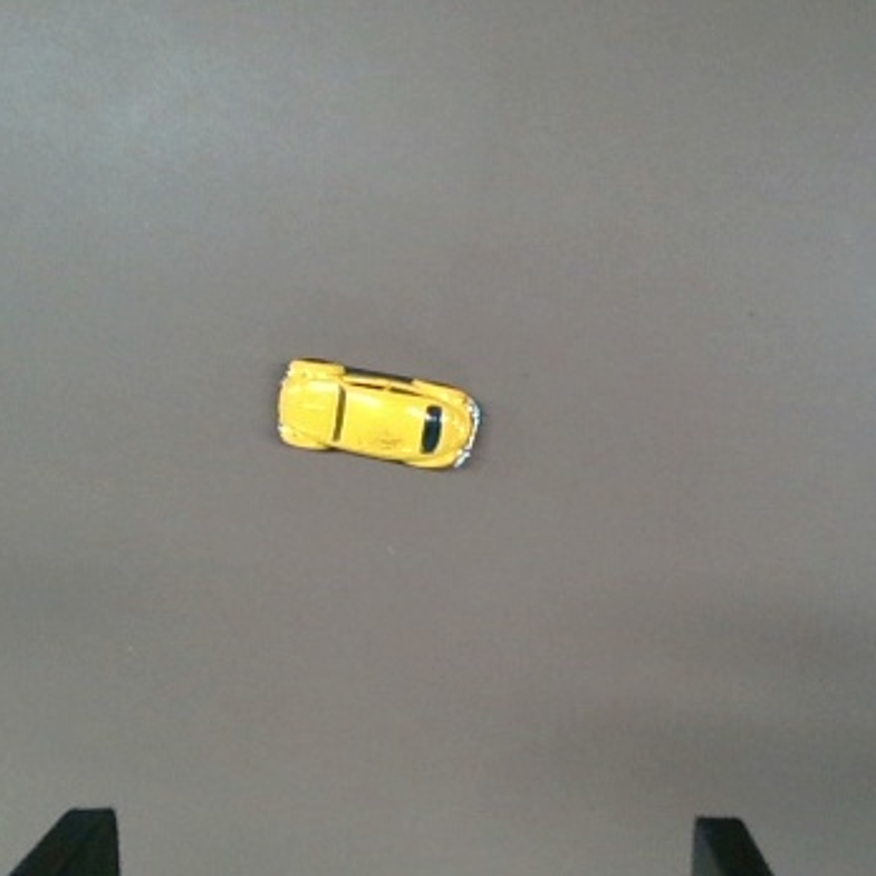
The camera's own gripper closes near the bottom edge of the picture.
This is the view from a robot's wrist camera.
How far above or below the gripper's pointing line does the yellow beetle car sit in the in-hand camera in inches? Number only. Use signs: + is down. -2.2
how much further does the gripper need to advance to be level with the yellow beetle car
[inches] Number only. 14.3
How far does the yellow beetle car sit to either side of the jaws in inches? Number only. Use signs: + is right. -2.4
